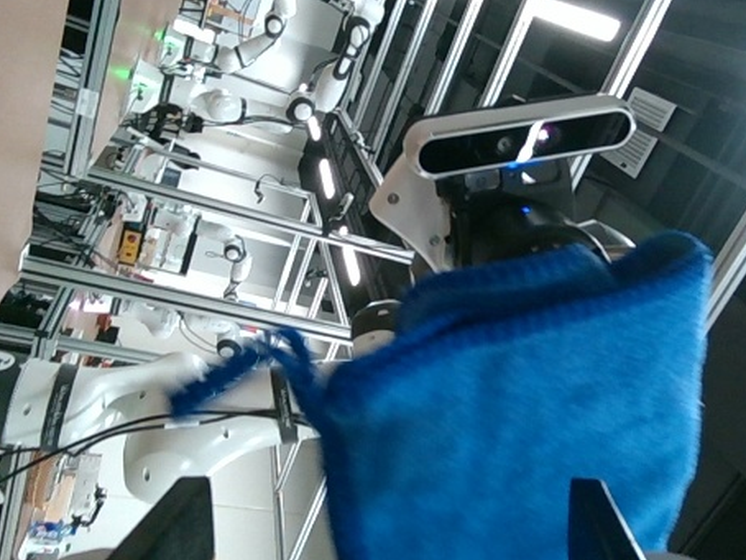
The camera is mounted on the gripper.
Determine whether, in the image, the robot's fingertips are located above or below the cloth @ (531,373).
In the image, the robot's fingertips are below the cloth @ (531,373).
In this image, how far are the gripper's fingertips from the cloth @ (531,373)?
Around 5.7cm to the cloth.
